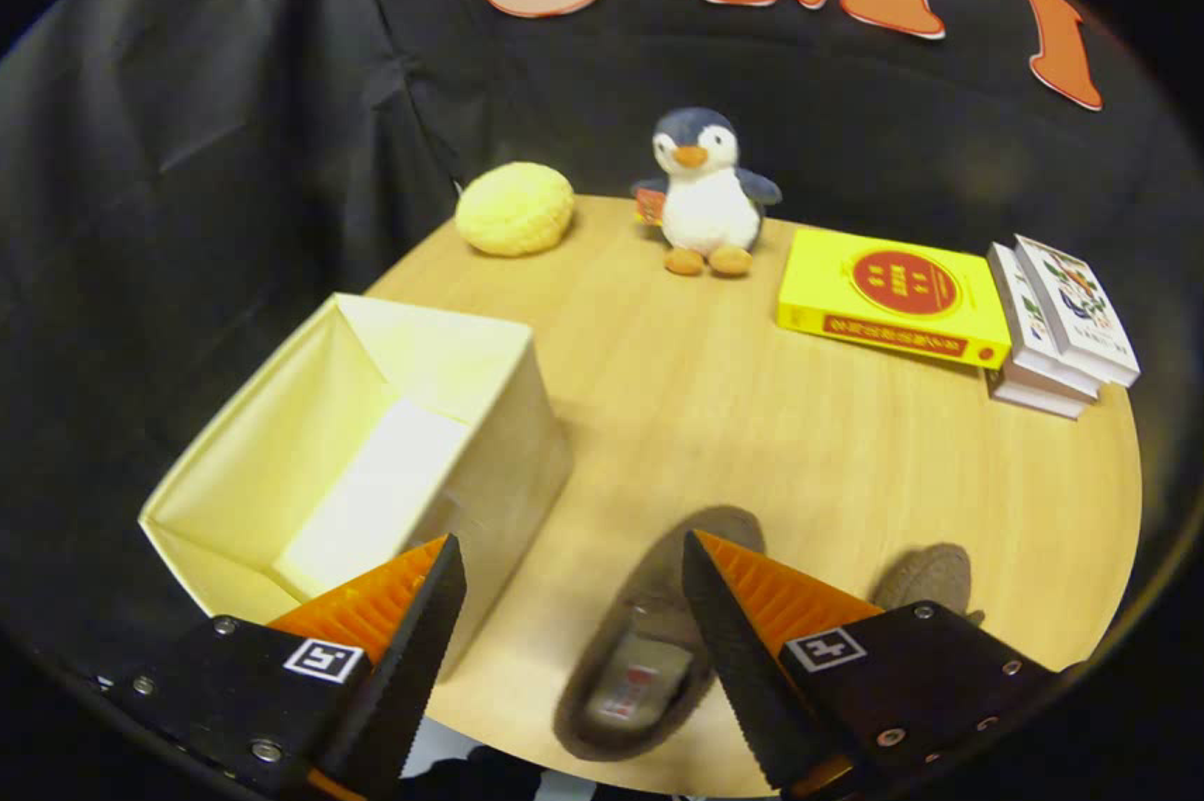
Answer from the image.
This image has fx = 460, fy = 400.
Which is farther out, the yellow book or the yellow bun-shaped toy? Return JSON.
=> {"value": "yellow bun-shaped toy"}
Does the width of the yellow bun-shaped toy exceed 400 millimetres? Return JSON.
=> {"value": false}
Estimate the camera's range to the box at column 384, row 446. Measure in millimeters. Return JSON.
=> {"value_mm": 406}
